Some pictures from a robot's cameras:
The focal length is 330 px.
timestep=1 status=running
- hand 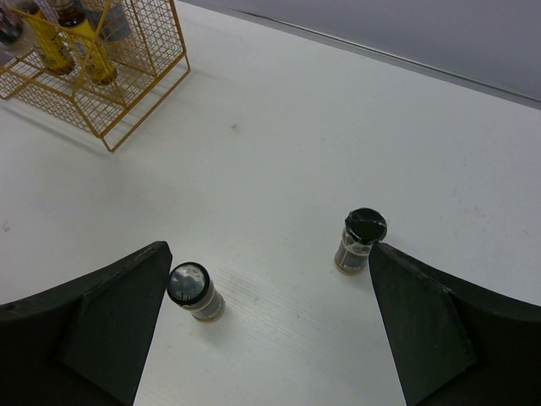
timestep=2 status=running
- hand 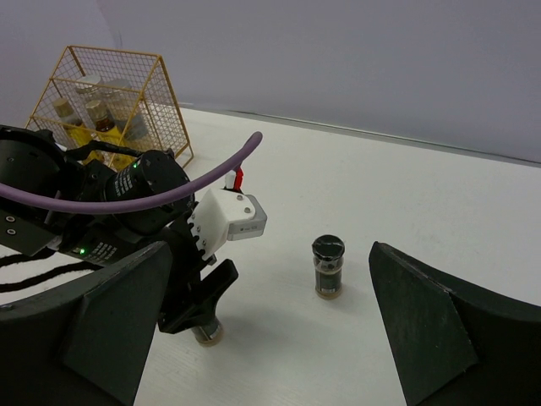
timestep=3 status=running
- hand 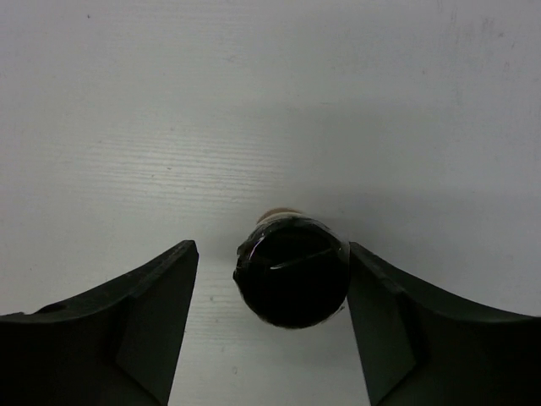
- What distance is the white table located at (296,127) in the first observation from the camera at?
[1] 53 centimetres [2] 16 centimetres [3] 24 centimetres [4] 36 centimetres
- [1] 53 centimetres
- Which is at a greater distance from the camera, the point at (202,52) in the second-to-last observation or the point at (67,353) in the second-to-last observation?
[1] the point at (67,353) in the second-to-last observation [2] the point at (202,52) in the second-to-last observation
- [2] the point at (202,52) in the second-to-last observation
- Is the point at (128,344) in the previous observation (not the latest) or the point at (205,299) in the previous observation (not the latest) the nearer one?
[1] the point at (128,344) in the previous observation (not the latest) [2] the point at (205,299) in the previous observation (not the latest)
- [1] the point at (128,344) in the previous observation (not the latest)
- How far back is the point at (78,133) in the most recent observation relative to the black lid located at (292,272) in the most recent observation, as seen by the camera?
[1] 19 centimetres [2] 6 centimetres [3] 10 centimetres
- [3] 10 centimetres
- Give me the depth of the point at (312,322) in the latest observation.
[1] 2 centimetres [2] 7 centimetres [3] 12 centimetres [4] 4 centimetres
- [3] 12 centimetres
